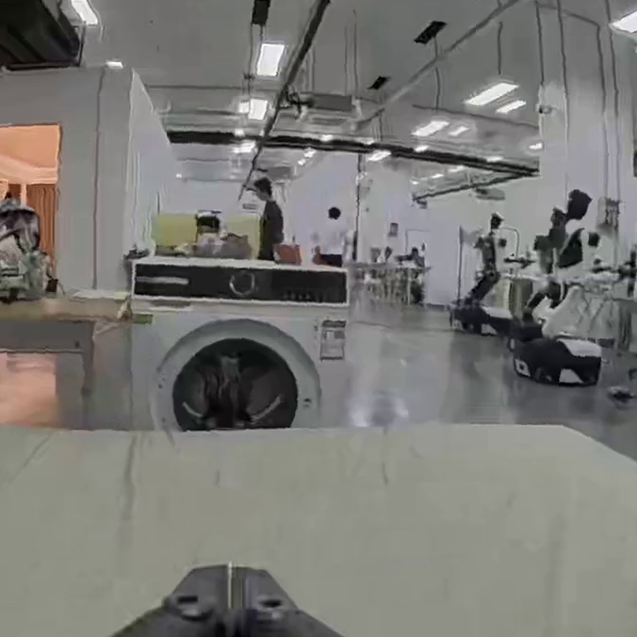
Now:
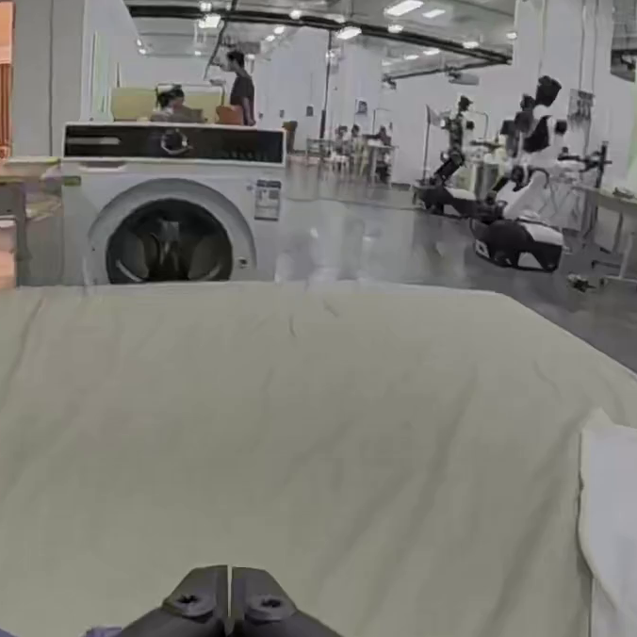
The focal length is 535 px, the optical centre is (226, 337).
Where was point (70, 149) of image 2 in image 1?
[139, 287]
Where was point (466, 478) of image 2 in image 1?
[573, 618]
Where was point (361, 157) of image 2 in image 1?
[395, 279]
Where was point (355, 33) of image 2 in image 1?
[385, 155]
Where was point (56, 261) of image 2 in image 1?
[121, 396]
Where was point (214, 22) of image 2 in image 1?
[248, 147]
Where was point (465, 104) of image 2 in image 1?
[497, 221]
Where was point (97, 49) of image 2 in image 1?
[139, 174]
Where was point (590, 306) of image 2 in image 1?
[633, 417]
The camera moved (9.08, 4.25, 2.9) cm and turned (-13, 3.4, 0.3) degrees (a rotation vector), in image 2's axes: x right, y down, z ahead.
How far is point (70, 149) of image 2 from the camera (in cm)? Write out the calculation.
In image 1: (139, 287)
Lens distortion: too large to triangulate
Estimated depth ~ 128.8 cm
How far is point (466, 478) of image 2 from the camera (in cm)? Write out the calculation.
In image 1: (573, 618)
Lens distortion: too large to triangulate
Estimated depth ~ 42.4 cm
